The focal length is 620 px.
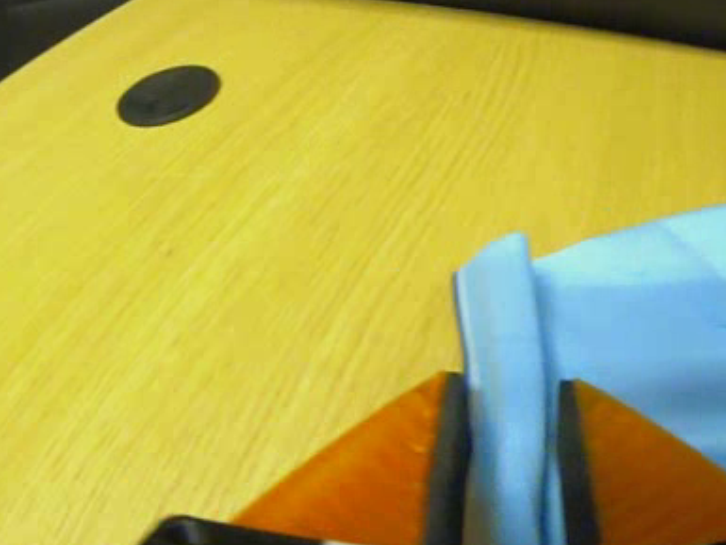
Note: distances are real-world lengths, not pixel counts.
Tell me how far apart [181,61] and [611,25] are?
8.91 inches

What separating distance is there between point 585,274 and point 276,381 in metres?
0.095

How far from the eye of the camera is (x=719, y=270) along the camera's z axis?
6.23 inches

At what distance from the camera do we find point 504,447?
13.4 centimetres

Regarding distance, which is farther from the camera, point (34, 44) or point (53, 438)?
point (34, 44)

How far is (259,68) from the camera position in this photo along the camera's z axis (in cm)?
27.2

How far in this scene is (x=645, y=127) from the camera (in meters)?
0.208

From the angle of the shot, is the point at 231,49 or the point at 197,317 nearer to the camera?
the point at 197,317

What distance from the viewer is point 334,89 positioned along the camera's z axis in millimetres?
252

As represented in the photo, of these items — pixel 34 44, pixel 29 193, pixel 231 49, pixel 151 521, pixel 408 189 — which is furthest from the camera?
pixel 34 44

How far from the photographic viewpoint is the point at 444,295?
17.5 centimetres

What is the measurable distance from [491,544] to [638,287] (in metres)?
0.093

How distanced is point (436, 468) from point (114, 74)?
0.283m

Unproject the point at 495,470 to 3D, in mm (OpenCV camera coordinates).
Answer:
(27, 53, 131)

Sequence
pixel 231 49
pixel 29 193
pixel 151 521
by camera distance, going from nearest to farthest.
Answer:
pixel 151 521, pixel 29 193, pixel 231 49

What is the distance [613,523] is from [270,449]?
9.1 cm

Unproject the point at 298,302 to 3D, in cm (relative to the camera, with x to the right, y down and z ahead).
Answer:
(-1.9, 1.1, 18.2)

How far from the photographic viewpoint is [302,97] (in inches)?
9.91

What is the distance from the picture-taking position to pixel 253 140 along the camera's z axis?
0.237 m

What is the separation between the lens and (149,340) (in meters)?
0.180

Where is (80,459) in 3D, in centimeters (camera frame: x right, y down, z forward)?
(-8.5, 6.5, 15.6)

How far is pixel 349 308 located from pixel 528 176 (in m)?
0.082
